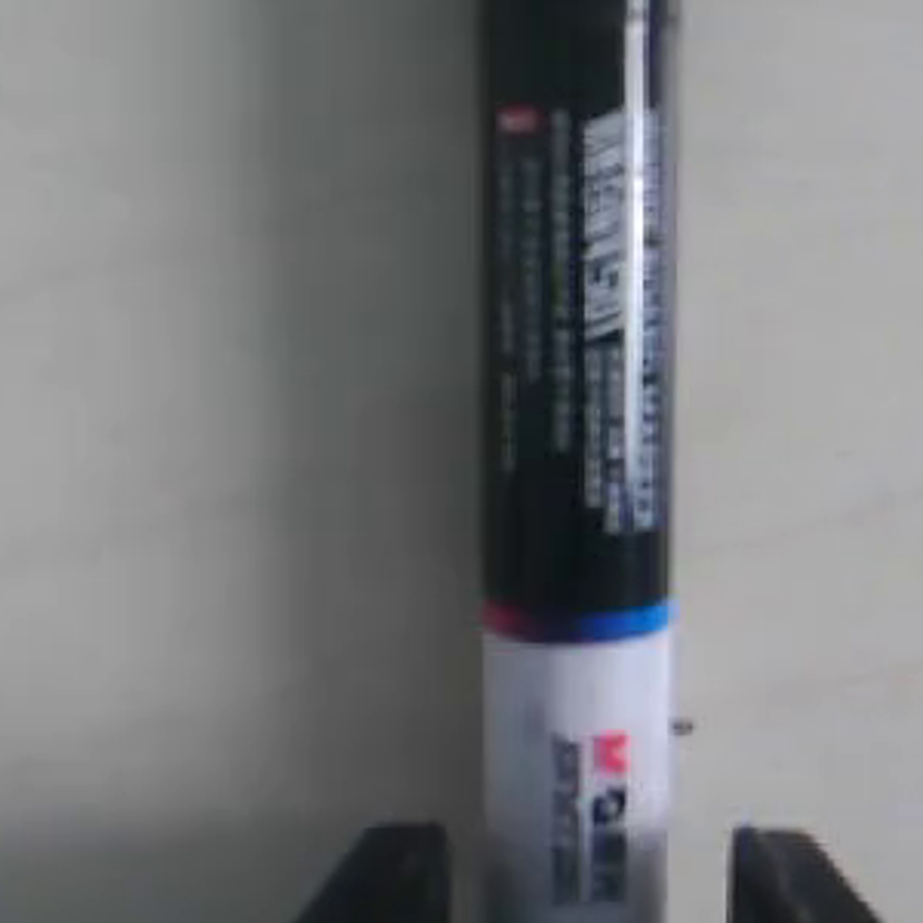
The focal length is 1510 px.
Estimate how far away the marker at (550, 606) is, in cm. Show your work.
Real span: about 1.5 cm
Endpoints: (484, 606), (672, 606)
Apparent span = 672 - 484 = 188 px
Distance from the camera = focal length * real span / apparent span = 1510 * 1.5 / 188 = 12.0 cm
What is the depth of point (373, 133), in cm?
12.2
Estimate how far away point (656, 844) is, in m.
0.121
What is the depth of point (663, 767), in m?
0.121
